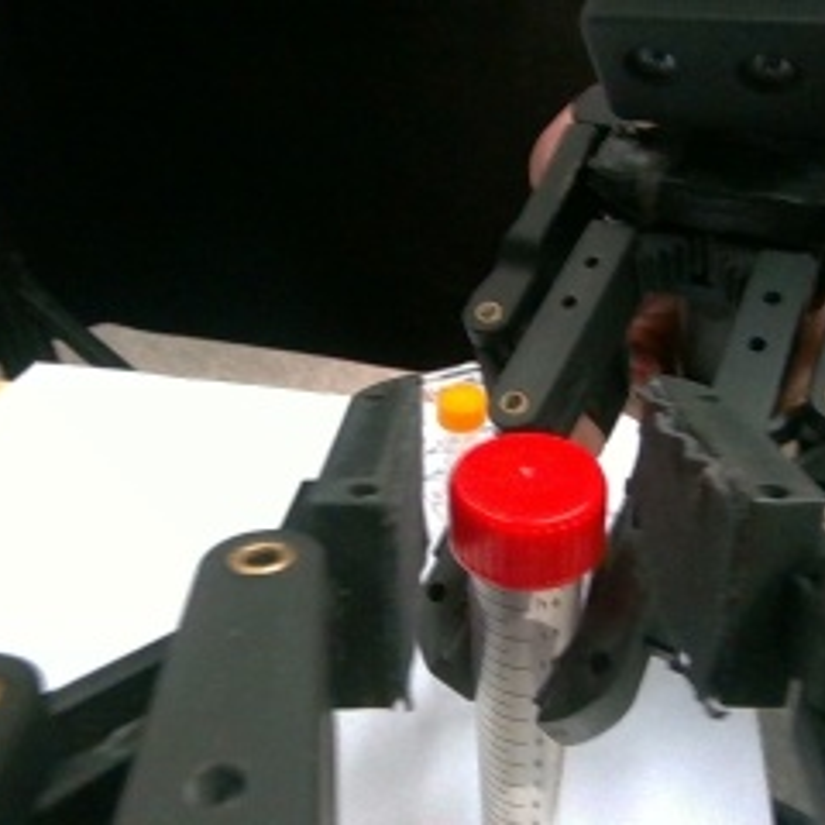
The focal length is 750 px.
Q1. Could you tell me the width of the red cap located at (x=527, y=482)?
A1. Around 2.0 cm across.

